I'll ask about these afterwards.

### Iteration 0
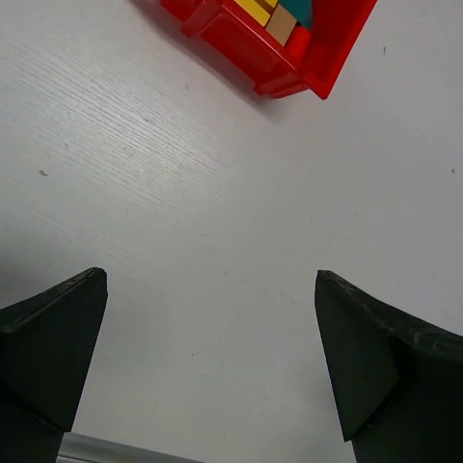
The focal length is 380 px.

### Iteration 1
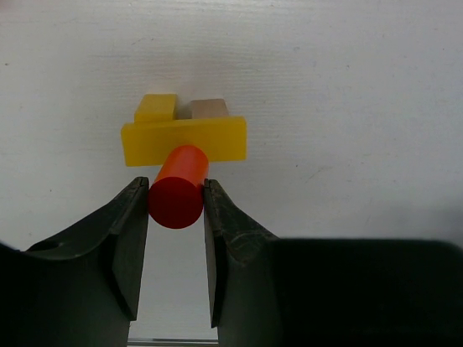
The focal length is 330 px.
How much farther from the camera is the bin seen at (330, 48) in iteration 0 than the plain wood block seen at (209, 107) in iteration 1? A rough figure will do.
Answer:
117mm
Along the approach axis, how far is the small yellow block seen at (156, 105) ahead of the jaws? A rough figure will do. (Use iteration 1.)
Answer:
82mm

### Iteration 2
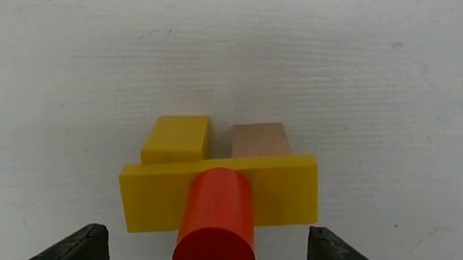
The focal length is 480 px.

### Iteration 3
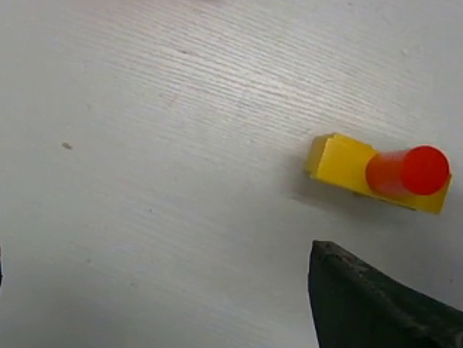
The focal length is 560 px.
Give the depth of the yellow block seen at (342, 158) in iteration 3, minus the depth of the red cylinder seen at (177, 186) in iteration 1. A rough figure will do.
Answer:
184mm
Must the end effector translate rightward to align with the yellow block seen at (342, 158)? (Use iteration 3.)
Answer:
yes
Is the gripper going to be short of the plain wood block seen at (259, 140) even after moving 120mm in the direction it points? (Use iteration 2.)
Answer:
no
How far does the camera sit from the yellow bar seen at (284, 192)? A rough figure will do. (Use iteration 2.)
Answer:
182mm
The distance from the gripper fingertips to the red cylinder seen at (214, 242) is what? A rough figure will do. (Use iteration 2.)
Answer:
15mm
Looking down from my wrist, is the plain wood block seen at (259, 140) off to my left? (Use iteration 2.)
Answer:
no
